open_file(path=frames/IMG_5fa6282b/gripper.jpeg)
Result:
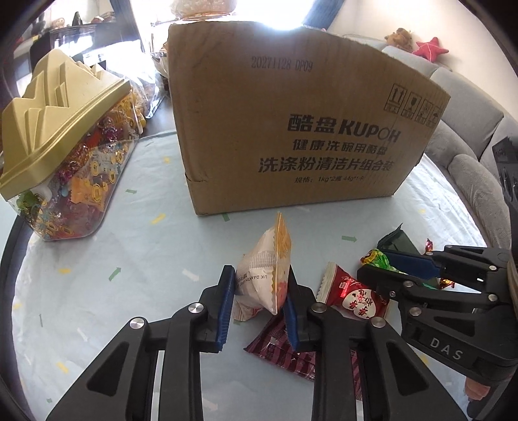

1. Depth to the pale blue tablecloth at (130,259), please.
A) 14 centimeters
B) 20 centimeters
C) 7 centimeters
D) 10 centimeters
A) 14 centimeters
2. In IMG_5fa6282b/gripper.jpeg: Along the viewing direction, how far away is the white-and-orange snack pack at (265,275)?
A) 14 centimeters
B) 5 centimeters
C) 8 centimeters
C) 8 centimeters
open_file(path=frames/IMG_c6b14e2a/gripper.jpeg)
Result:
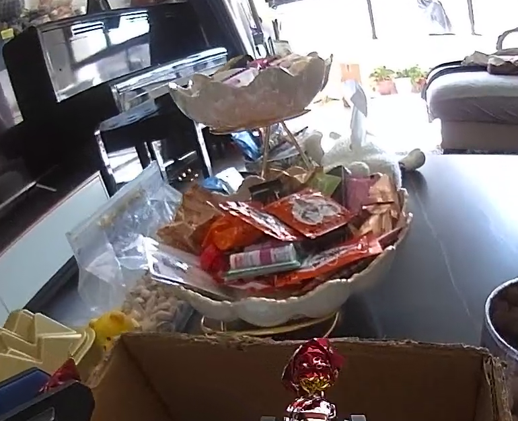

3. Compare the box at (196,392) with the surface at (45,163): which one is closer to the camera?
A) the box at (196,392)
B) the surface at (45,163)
A) the box at (196,392)
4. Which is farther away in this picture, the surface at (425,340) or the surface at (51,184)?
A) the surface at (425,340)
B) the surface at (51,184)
B) the surface at (51,184)
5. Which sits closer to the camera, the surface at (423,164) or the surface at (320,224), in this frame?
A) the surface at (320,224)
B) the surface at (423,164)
A) the surface at (320,224)
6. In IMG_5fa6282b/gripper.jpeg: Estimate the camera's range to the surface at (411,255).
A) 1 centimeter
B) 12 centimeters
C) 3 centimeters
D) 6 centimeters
B) 12 centimeters
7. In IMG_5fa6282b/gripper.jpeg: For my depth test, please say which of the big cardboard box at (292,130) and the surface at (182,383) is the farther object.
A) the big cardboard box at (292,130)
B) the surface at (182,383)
A) the big cardboard box at (292,130)
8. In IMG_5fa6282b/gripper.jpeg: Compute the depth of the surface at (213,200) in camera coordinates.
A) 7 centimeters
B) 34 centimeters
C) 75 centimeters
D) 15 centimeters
D) 15 centimeters
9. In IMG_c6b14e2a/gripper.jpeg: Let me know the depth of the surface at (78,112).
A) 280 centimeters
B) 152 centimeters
B) 152 centimeters
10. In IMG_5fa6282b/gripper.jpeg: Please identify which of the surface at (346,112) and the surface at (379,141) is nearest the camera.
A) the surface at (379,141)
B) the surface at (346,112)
B) the surface at (346,112)
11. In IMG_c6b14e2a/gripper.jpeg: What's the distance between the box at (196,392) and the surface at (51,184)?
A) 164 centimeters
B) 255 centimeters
A) 164 centimeters
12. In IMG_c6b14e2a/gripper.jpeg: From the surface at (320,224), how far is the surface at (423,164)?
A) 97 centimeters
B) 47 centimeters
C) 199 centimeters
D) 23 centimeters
B) 47 centimeters
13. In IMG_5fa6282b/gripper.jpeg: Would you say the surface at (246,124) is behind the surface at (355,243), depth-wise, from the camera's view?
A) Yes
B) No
B) No
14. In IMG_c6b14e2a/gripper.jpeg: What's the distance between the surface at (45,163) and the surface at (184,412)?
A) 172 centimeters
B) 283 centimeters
A) 172 centimeters
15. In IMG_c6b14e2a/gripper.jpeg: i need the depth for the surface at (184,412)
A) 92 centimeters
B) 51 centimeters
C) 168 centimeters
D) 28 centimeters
D) 28 centimeters
